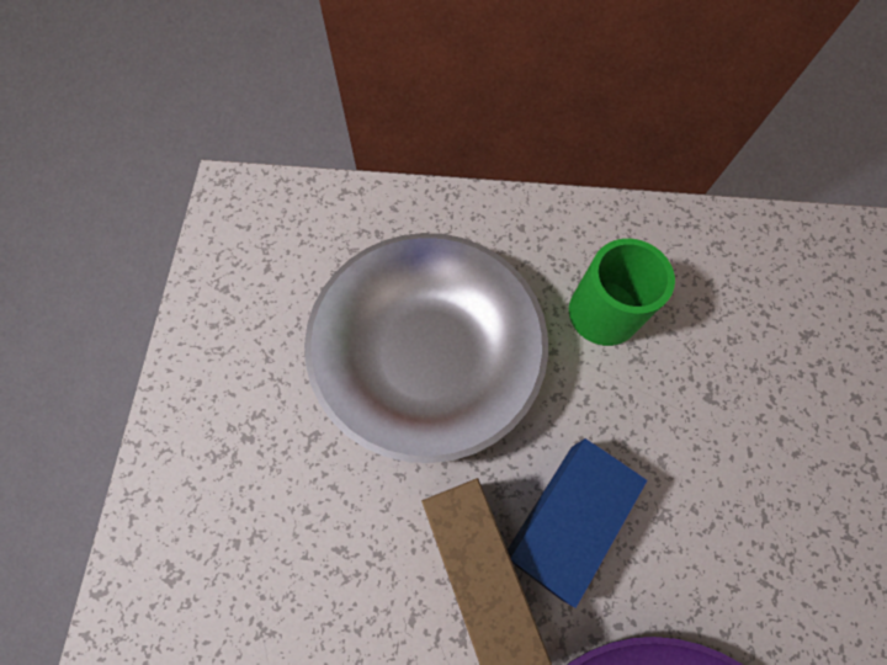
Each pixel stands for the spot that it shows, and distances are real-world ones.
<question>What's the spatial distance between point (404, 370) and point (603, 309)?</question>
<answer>approximately 0.100 m</answer>
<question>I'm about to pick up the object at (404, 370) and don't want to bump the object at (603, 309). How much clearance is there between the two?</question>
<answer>approximately 0.021 m</answer>
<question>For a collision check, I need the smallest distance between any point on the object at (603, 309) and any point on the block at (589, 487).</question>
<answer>approximately 0.056 m</answer>
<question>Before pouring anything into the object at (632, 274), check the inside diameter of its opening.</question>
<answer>approximately 0.032 m</answer>
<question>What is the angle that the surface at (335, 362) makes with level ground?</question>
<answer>approximately 46°</answer>
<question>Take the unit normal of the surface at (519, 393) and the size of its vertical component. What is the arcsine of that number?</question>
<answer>approximately 35°</answer>
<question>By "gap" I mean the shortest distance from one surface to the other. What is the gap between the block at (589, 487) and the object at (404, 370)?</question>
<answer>approximately 0.027 m</answer>
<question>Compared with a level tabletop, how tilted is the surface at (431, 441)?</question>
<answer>approximately 48°</answer>
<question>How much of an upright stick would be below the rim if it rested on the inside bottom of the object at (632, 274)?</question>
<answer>approximately 0.040 m</answer>
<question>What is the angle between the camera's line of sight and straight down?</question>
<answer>approximately 20°</answer>
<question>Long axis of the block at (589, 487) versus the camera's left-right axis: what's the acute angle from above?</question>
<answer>approximately 54°</answer>
